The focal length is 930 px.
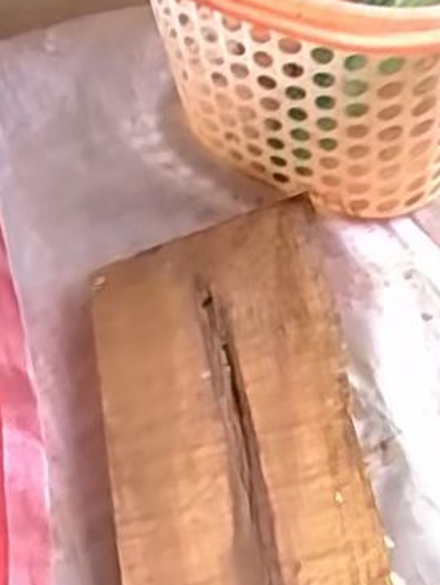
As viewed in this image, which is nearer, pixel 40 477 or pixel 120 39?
pixel 40 477

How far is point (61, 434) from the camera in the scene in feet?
2.081

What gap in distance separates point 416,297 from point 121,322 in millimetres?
202

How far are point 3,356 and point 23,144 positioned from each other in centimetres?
22.0

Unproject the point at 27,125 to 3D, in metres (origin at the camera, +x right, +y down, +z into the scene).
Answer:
(-0.155, -0.135, 0.745)

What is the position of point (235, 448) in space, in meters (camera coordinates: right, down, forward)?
(0.010, 0.094, 0.588)

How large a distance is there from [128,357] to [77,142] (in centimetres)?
20.4

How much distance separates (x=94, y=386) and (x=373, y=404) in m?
0.187

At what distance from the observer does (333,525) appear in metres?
0.560

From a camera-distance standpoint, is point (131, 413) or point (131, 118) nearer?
point (131, 413)

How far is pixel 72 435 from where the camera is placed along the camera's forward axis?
63.3 cm

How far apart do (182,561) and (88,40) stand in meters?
0.437

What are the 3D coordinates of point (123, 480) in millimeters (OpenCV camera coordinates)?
(-57, 112, 584)

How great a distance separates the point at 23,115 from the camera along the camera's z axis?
75.2cm

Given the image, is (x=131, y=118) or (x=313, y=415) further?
(x=131, y=118)

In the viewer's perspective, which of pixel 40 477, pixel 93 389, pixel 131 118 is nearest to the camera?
pixel 40 477

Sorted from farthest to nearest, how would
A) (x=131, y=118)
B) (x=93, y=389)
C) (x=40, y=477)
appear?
1. (x=131, y=118)
2. (x=93, y=389)
3. (x=40, y=477)

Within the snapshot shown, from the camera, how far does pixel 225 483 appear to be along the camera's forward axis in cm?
57.9

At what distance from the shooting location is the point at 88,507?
0.605 metres

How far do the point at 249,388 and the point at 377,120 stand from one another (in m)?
0.189

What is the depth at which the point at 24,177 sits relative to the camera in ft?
2.381

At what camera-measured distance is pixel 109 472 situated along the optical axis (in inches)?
23.17

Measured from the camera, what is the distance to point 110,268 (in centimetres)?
66.4
